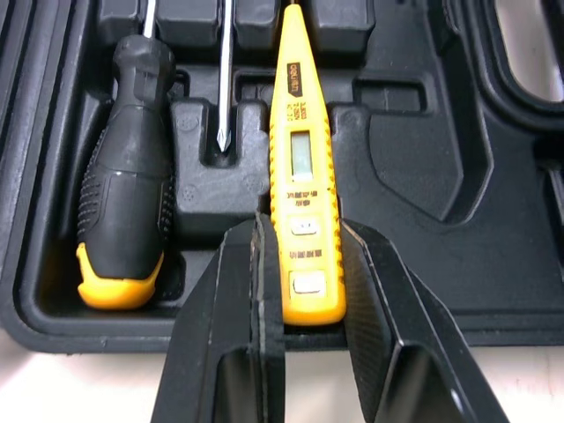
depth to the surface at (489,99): 5 inches
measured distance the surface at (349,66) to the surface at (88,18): 4 inches
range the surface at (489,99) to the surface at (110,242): 5 inches
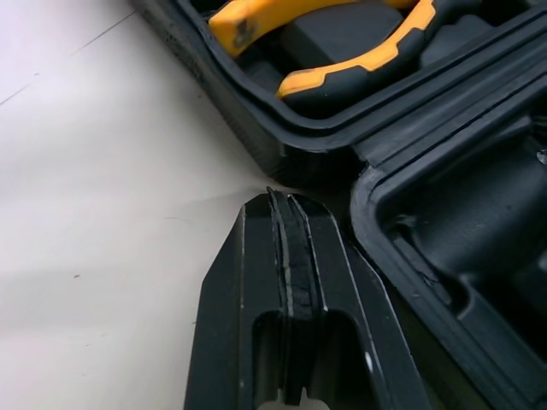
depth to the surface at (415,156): 4 inches
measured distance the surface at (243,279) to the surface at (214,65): 3 inches
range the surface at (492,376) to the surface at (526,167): 3 inches
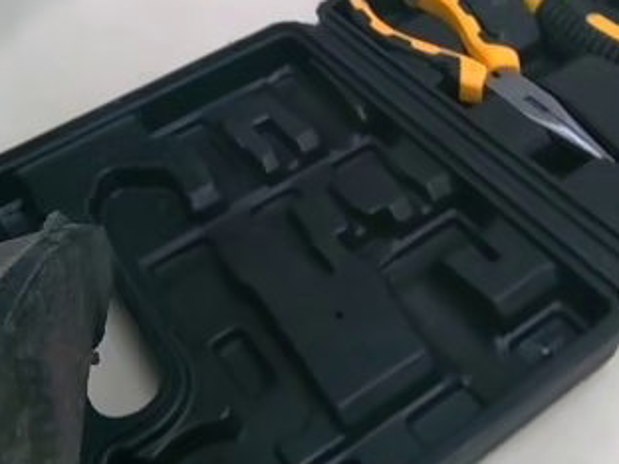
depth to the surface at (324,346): 11 inches
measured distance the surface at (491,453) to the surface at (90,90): 11 inches
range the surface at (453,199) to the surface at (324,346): 3 inches
